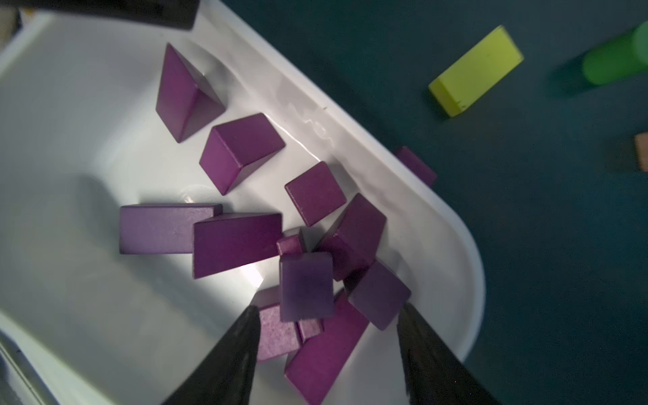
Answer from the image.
The span of the blurred purple brick from edge to edge is 3 cm.
The width across the lime block works out to 3 cm.
The camera depth at the blurred purple brick is 13 cm.
